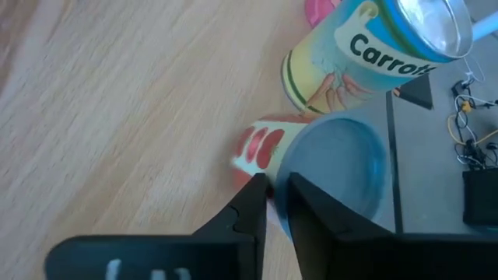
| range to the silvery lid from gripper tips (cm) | 11 |
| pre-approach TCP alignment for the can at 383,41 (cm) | 6 to the right; 6 up |
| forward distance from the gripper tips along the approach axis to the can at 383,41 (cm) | 4 |
